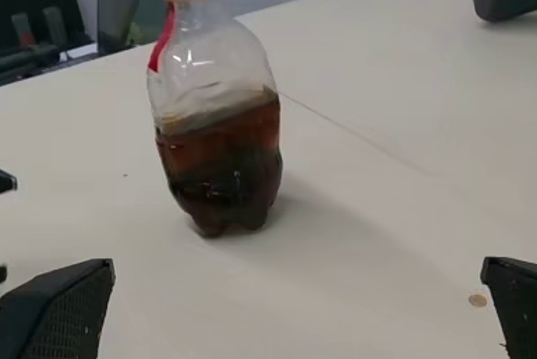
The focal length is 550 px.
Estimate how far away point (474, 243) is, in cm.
30.5
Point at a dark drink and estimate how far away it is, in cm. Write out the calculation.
Location: (219, 164)
Opposite edges: (149, 102), (276, 82)
Apparent span = √((276 − 149)² + (102 − 82)²) = 129 px
True span ≈ 7.0 cm
Depth = focal length × true span ÷ apparent span = 550 × 7.0 ÷ 129 = 29.8 cm
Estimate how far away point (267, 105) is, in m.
0.303
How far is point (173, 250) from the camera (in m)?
0.337
